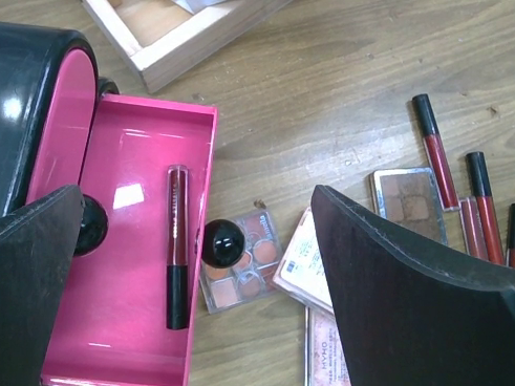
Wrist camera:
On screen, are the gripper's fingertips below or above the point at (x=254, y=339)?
above
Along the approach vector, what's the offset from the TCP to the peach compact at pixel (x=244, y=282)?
0.043 metres
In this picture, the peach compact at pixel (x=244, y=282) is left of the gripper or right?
right
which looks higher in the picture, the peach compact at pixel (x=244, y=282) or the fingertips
the fingertips
